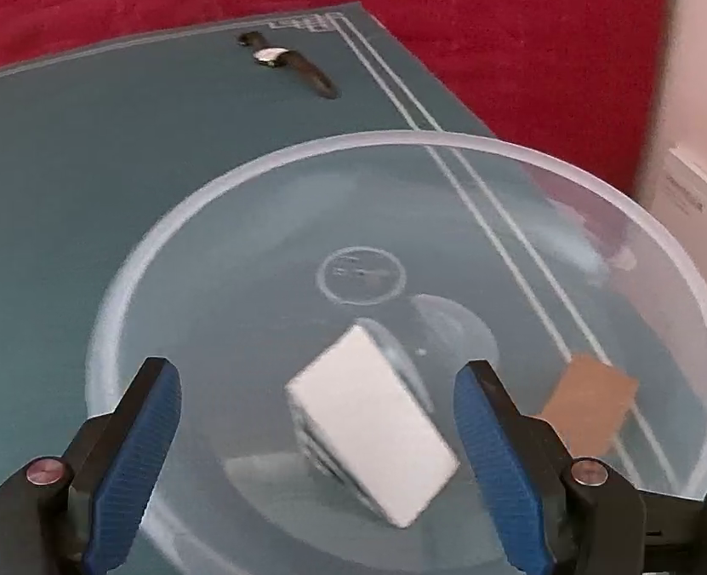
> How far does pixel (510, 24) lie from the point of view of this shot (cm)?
Maybe 60.7 cm.
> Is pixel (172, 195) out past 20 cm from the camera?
Yes
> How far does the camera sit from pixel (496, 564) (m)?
Pixel (496, 564) sits about 0.136 m away.
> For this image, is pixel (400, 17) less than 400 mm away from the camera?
No
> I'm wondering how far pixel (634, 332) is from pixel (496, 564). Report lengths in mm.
About 111 mm, straight-line.
